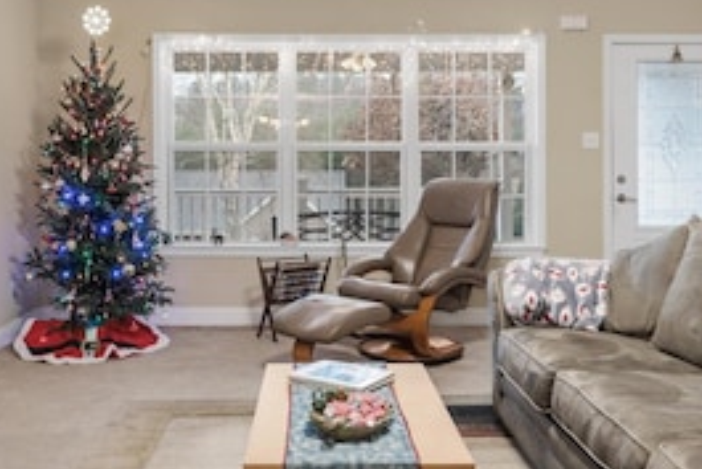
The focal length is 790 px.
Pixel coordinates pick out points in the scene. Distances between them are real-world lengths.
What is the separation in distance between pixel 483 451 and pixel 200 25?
3579 millimetres

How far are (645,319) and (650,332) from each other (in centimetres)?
5

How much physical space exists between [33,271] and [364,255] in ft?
7.21

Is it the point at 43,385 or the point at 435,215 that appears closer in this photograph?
the point at 43,385

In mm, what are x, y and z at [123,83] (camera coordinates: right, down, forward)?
(-1561, -1038, 5249)

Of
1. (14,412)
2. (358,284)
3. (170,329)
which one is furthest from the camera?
(170,329)

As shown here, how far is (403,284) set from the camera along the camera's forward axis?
4.78m

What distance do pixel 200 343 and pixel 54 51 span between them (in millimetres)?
2274

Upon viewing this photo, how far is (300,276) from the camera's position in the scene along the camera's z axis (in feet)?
16.9

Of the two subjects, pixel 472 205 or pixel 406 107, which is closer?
pixel 472 205

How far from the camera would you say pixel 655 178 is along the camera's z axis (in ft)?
18.6

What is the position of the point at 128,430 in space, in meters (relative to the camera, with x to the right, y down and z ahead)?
(-0.94, 0.81, 3.35)

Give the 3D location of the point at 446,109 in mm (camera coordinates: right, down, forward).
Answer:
(674, -905, 5615)

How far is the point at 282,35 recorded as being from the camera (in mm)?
5436

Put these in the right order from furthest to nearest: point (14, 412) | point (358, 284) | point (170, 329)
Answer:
point (170, 329) → point (358, 284) → point (14, 412)

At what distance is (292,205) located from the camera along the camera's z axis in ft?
18.4

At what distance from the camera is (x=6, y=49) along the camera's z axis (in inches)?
187

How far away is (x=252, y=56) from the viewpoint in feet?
18.1

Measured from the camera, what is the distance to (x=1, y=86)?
4712 millimetres

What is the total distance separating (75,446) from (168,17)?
3227mm

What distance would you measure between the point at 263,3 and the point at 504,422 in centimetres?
339

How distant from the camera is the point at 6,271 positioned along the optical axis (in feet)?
16.1

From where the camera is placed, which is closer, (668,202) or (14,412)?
(14,412)
